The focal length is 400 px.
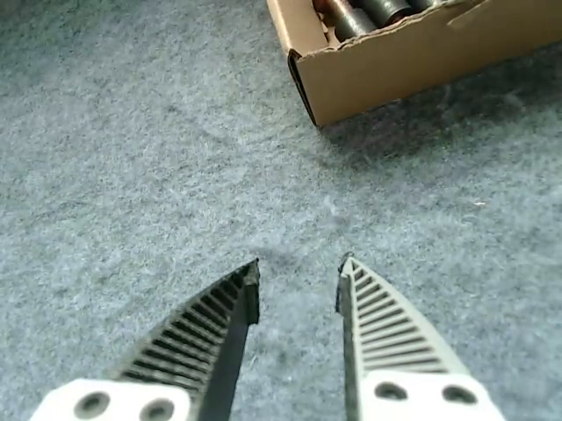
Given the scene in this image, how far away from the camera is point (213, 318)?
101 millimetres

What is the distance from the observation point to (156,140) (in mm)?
220

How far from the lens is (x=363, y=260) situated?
0.164 metres

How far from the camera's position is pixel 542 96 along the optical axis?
0.168 m

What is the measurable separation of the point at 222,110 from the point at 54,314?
5.27 inches

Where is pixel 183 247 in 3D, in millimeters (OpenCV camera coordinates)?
(-47, 18, 190)

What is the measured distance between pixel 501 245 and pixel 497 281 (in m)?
0.014

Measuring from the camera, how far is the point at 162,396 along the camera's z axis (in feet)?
0.239

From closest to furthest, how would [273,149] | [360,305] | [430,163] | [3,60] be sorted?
1. [360,305]
2. [430,163]
3. [273,149]
4. [3,60]

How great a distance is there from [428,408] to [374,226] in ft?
0.333

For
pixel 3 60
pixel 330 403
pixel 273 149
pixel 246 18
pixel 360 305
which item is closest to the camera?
pixel 360 305

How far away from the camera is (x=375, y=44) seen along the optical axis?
0.147 meters

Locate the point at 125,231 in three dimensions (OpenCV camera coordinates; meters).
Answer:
(-0.080, 0.011, 0.203)

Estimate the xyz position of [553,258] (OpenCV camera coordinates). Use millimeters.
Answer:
(100, 18, 145)

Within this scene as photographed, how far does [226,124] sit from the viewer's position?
0.689ft

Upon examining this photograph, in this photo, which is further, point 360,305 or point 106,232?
point 106,232

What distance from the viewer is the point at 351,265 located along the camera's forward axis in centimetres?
12.4

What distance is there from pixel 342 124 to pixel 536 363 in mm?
123

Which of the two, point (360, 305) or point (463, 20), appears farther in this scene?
point (463, 20)

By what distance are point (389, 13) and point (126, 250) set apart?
170 mm

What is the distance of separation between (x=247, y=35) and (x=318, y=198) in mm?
114

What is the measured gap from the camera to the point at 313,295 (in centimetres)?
16.5

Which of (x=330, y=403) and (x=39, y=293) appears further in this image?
(x=39, y=293)
